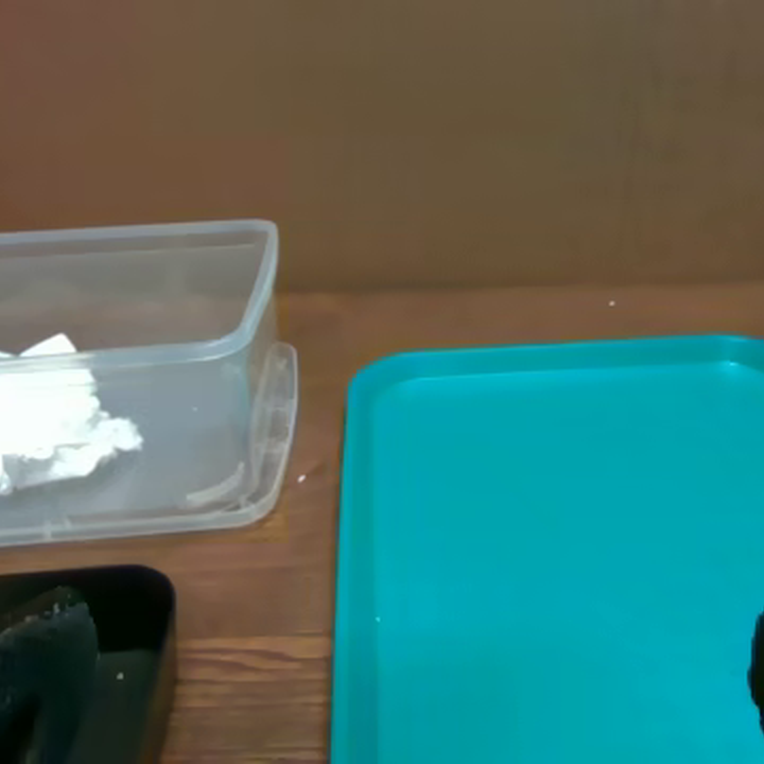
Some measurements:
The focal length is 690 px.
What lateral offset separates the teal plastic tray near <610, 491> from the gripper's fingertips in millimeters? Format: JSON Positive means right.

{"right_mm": 98}

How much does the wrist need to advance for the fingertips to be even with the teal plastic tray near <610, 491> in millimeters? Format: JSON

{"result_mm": 235}

